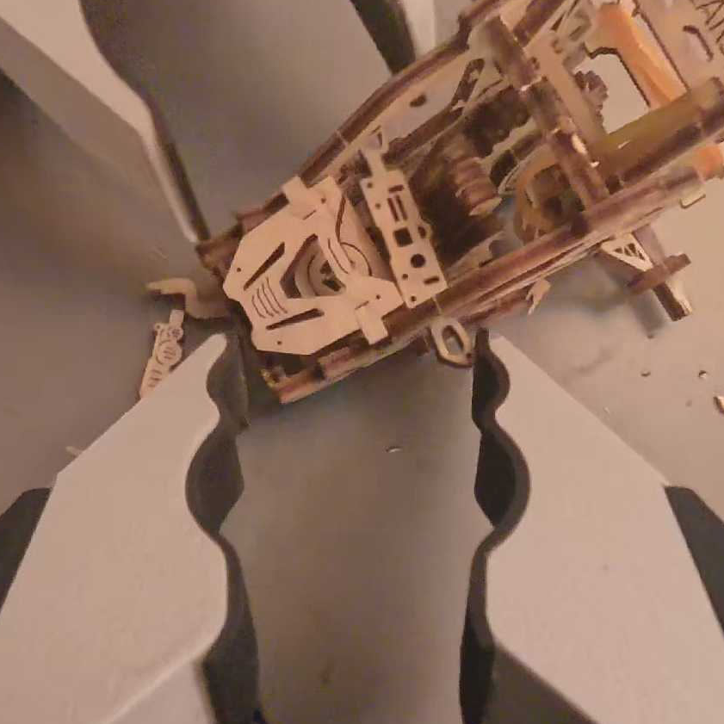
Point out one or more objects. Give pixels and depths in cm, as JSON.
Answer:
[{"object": "sloping panel", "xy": [698, 16], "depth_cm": 10.8}, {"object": "wooden model", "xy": [519, 169], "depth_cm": 13.3}]

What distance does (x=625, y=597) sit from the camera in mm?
75

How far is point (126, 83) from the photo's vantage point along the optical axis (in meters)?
0.12

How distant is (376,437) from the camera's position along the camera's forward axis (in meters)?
0.16

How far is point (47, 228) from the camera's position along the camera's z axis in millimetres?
163

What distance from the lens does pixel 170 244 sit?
0.538 ft

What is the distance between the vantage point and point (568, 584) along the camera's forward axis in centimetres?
7.7
